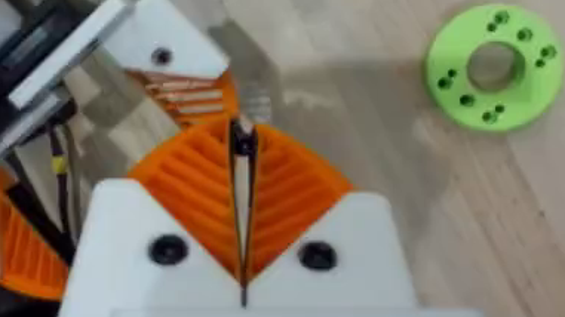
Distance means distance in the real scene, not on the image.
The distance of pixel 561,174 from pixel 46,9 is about 0.361 m.
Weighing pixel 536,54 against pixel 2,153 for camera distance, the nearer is pixel 2,153.
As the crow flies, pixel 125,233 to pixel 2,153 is 0.193 m.
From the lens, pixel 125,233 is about 0.143 m away.
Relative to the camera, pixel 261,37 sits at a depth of 0.413 m.
